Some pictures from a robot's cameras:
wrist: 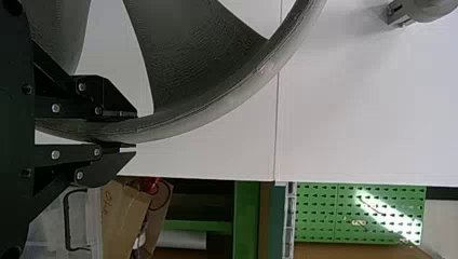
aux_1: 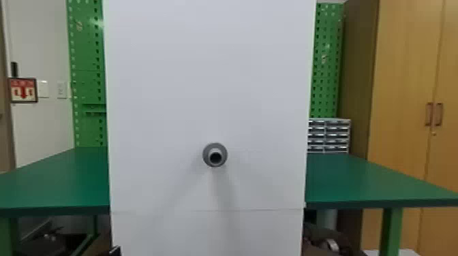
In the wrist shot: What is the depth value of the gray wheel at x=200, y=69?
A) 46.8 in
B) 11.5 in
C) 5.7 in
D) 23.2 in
C)
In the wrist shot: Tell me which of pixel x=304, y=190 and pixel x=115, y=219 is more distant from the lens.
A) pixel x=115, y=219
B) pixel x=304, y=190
B)
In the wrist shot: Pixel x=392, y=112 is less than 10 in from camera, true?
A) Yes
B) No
B)
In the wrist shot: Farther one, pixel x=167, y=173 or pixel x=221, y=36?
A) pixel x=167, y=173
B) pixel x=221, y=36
A)
